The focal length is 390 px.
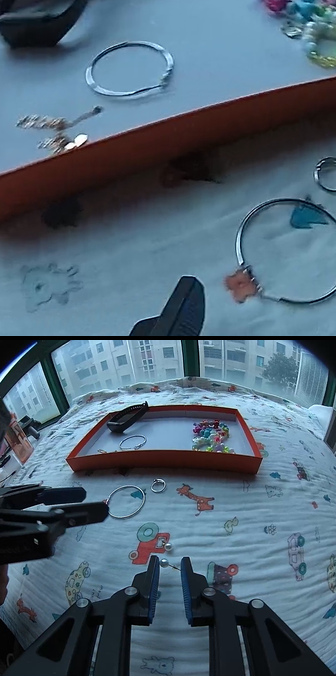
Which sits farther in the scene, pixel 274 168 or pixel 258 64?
pixel 258 64

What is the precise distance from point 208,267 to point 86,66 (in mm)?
139

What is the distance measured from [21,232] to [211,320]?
3.57 inches

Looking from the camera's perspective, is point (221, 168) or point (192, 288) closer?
point (192, 288)

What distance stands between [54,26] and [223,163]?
0.443 feet

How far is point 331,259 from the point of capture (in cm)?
14.9

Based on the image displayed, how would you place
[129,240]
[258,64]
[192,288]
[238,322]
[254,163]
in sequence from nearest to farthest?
[192,288], [238,322], [129,240], [254,163], [258,64]

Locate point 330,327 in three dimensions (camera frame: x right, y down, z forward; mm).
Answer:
(60, 63, 132)

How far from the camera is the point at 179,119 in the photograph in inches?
6.19

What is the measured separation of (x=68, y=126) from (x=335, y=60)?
16.1 centimetres

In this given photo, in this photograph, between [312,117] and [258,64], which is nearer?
[312,117]

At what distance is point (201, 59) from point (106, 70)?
0.183 feet

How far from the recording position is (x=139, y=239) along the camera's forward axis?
0.160 m

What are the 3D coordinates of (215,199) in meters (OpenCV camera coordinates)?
(0.021, 0.014, 0.169)

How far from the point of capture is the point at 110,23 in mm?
247

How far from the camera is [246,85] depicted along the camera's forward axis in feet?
0.689

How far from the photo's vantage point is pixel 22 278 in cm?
15.2

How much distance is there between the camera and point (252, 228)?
0.526 feet

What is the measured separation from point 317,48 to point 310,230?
13.0cm

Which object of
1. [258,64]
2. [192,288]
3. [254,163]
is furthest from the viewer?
[258,64]

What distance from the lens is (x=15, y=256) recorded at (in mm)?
158

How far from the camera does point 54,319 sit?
142mm

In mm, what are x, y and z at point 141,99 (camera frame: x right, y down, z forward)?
(-15, -36, 206)
